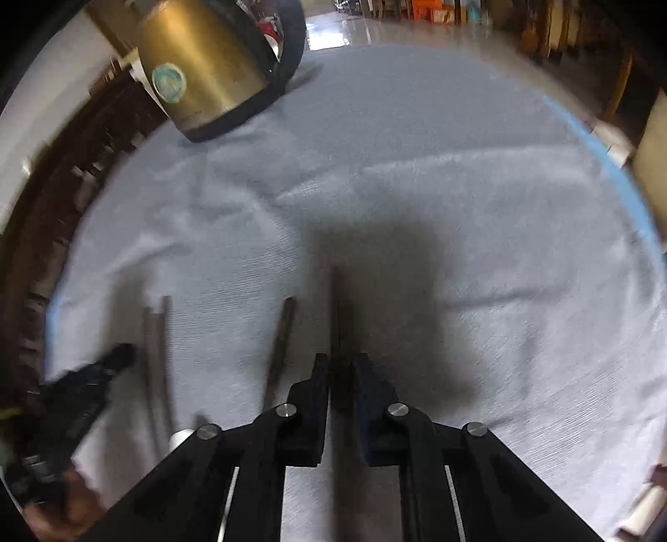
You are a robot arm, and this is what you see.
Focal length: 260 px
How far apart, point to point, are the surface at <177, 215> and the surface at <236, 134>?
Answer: 4.7in
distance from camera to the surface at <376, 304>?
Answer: 5.6in
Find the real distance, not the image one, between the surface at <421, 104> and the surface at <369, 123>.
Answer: 2.5in
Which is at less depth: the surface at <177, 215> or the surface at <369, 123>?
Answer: The surface at <369, 123>
